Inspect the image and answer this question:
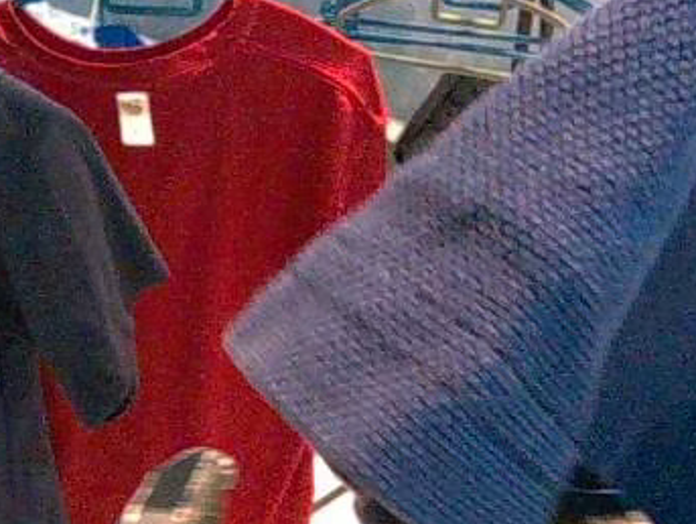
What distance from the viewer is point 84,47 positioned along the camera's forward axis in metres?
0.597

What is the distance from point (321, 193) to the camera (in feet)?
2.215

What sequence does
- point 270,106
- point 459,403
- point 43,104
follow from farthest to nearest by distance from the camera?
1. point 270,106
2. point 43,104
3. point 459,403

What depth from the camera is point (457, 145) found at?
0.294 ft

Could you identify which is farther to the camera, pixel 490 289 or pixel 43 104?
pixel 43 104

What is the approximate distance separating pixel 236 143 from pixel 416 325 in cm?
57.8

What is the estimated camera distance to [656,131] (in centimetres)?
8.7

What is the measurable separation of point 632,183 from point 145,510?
60 millimetres

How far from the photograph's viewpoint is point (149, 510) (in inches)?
3.26

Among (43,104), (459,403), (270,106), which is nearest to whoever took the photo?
(459,403)

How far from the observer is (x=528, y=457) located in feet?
0.262

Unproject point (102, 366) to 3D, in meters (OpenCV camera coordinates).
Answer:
(-0.153, 0.065, 0.497)

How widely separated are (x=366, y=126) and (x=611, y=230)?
588mm

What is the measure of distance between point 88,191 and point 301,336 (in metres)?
0.422

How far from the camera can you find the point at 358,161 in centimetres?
66.7

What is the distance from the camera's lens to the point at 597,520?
3.15 inches

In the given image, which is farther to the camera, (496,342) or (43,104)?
(43,104)

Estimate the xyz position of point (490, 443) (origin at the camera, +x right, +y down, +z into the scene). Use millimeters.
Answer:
(14, 18, 79)

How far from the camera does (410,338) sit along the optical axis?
82 millimetres

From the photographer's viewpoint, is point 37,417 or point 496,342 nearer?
point 496,342

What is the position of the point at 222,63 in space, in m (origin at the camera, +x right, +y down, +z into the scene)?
(-0.095, -0.147, 0.621)

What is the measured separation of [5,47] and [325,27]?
0.775 ft
